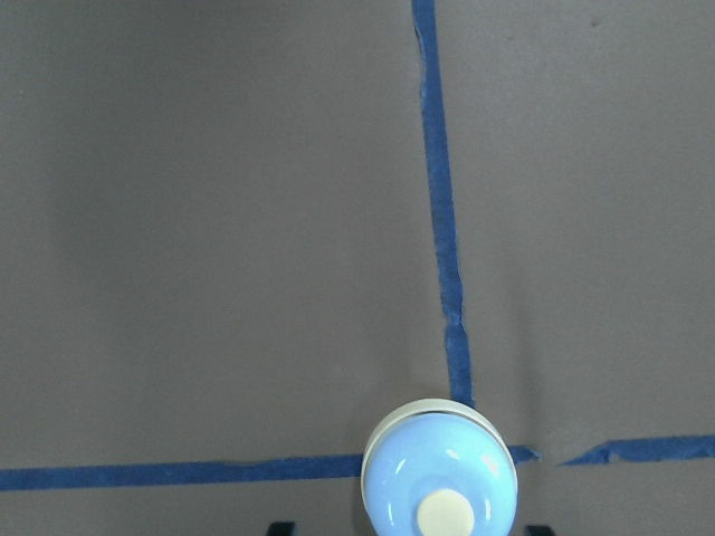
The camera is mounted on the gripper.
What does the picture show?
It shows a shiny light blue domed object with a pale button, resting on a grey-brown surface marked with blue tape.
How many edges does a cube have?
A cube has 12 edges.
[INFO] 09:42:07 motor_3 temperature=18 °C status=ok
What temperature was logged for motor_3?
The logged temperature for motor_3 was 18 °C.
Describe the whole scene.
A round, shiny light blue object with a pale button on top sits on a plain grey-brown surface. Strips of dark blue tape run across the surface, one roughly vertical and others roughly horizontal. Two small dark tips show at the bottom edge, on either side of the round object.
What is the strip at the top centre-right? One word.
Tape
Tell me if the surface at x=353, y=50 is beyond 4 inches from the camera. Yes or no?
Yes
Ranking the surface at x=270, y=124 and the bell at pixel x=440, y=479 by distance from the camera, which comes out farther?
The surface at x=270, y=124
